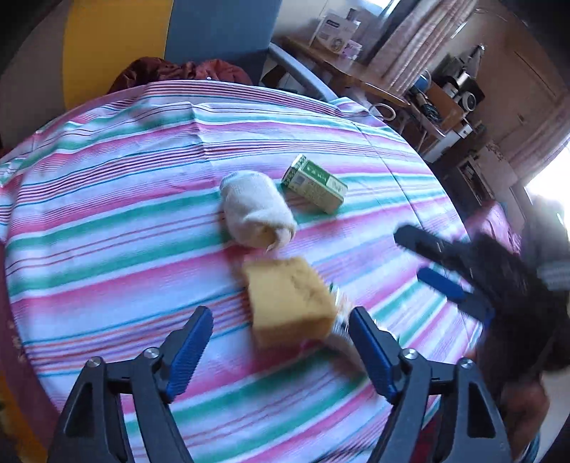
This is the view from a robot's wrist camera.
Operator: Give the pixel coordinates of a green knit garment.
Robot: no green knit garment in view
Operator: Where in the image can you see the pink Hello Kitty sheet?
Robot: pink Hello Kitty sheet not found
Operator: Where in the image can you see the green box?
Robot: [315, 185]
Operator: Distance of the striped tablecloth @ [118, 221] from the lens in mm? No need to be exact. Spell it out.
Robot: one hundred sixty-three millimetres
